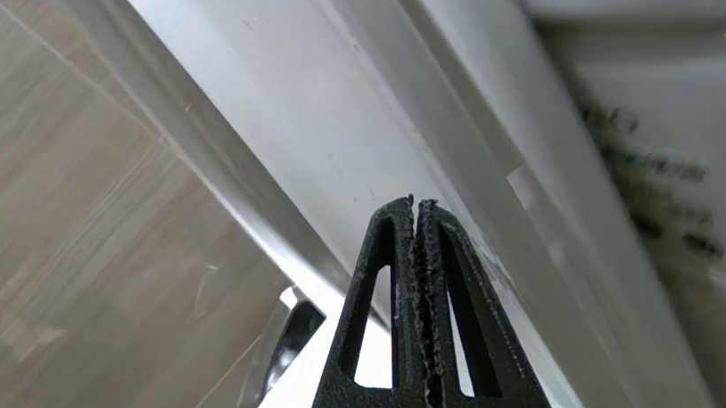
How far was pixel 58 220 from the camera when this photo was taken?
0.716m

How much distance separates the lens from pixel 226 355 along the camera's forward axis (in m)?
0.876

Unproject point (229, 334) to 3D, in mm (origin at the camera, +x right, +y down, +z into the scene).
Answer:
(-206, 201, 871)

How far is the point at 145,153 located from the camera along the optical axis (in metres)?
0.747

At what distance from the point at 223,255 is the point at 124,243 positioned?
0.138m

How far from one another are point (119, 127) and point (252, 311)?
33.3 cm

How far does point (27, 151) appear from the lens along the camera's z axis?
2.240ft

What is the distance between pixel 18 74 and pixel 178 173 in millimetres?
214

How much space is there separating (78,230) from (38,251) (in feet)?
0.177

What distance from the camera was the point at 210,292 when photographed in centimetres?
83.9

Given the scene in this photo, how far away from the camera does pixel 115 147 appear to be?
72.7 cm

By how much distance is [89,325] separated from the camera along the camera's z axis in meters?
0.766

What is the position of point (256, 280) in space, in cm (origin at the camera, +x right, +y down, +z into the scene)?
(-16.4, 11.7, 87.0)

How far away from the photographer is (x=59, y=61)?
67.7 centimetres

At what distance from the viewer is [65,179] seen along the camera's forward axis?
0.709 meters

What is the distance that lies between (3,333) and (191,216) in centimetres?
27.9

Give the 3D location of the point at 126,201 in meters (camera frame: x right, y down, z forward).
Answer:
(-0.311, -0.003, 0.749)
